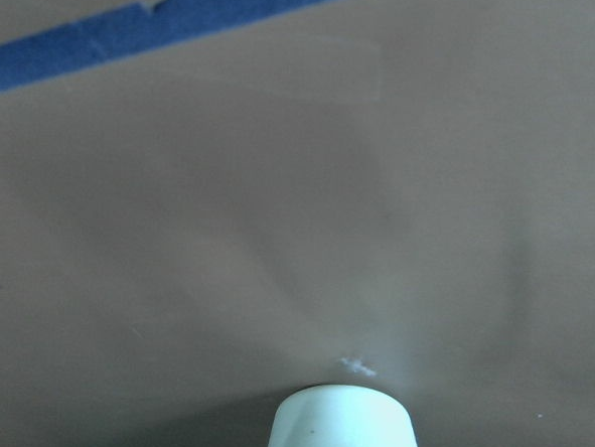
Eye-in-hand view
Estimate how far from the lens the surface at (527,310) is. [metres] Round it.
0.15 metres, roughly.

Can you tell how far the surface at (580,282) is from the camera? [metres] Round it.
Estimated at 0.14 metres.

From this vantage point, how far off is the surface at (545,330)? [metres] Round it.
Looks like 0.16 metres.

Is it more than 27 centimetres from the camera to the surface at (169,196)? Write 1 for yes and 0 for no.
0

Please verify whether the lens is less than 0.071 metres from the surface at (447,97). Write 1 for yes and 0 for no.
0

